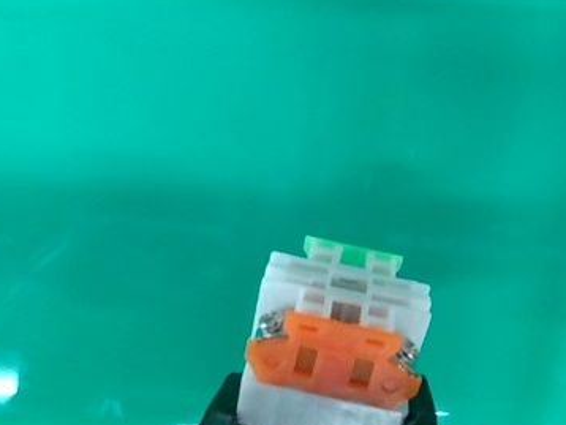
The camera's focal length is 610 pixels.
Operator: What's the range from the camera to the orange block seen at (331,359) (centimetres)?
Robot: 12.3 cm
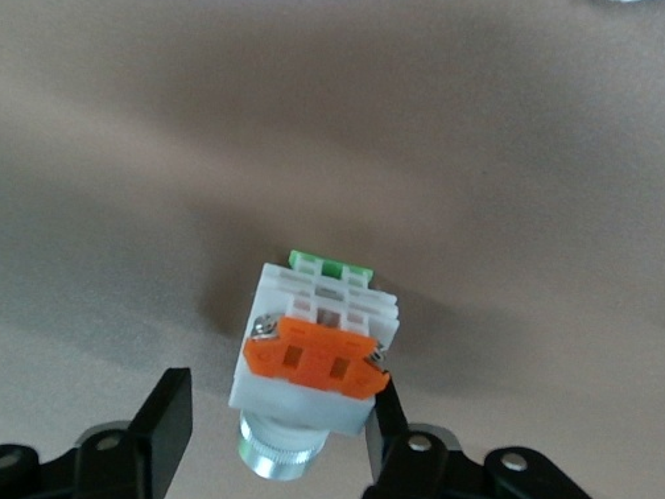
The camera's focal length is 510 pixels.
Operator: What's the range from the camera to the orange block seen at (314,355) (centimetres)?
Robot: 12.1 cm
